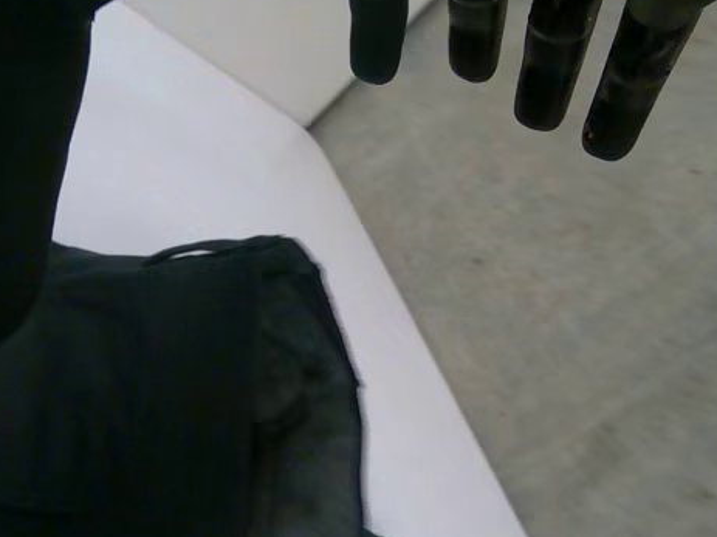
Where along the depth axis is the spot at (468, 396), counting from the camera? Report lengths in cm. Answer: 63.5
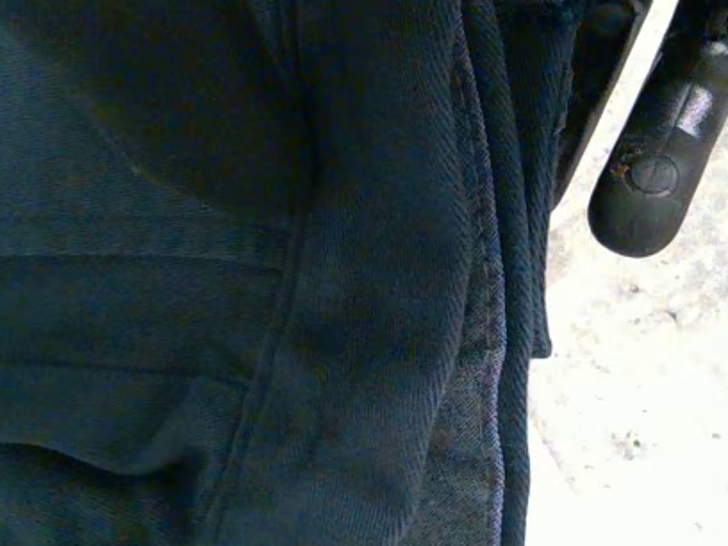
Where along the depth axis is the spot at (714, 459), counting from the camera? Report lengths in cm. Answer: 57.2
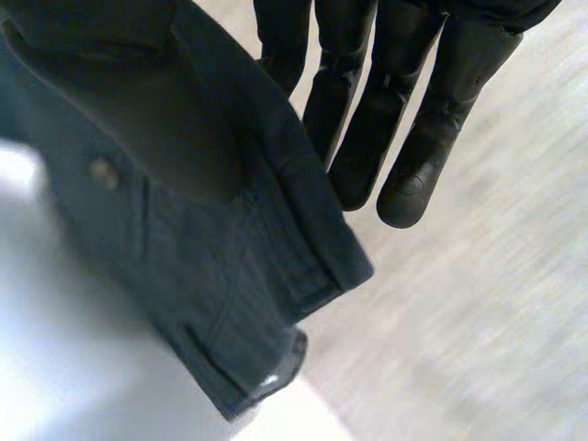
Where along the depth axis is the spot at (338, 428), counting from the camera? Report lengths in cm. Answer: 52.0
